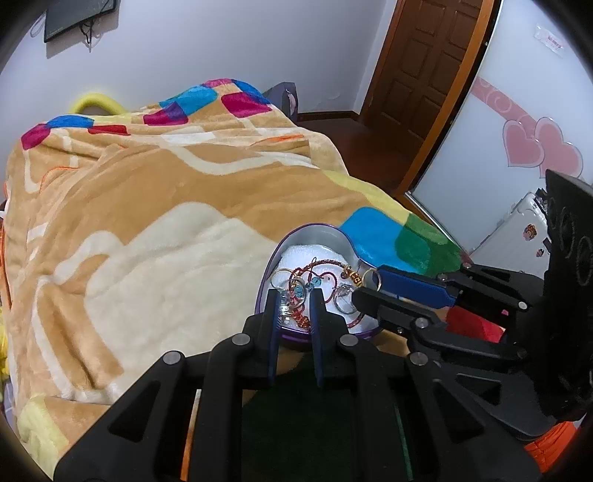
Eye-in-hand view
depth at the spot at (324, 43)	116.4 cm.
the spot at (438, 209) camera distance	105.0 cm.
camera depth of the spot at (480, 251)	67.8 cm.
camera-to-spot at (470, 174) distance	81.2 cm.
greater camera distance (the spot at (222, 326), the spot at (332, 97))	The spot at (332, 97).
